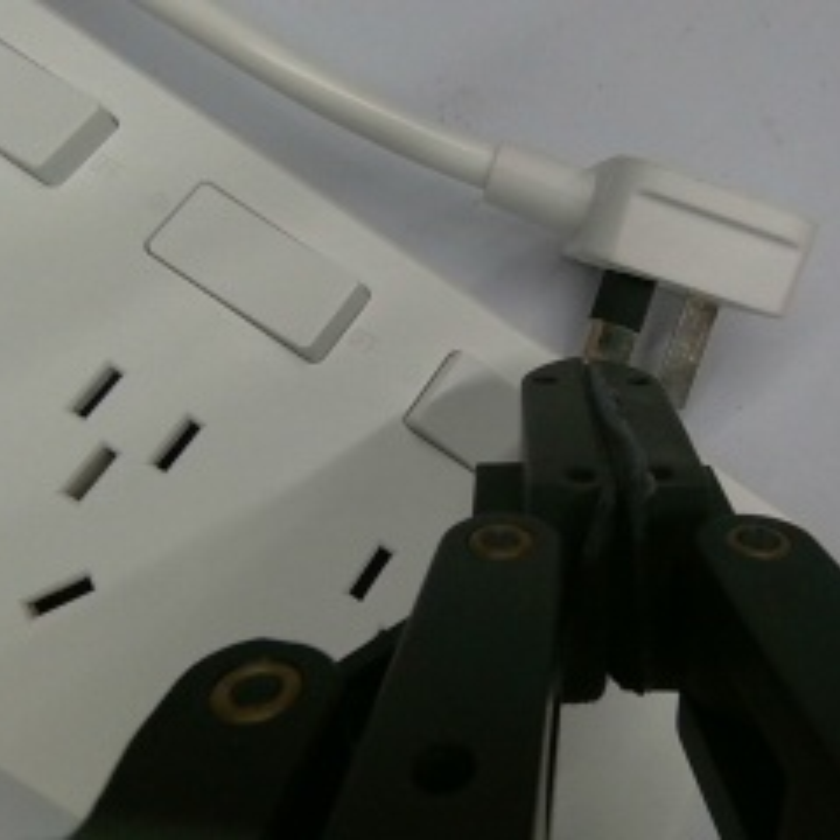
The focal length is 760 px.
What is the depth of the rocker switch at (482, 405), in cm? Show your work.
Real size ~ 1.4 cm
Opposite edges: (449, 454), (503, 376)
Size in pixels = sqrt((503 - 449)**2 + (454 - 376)**2) = 95 px
Depth = focal length * real size / size in pixels = 760 * 1.4 / 95 = 11.2 cm
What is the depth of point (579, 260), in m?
0.132
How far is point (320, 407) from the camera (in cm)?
10.8
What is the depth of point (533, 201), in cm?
12.5
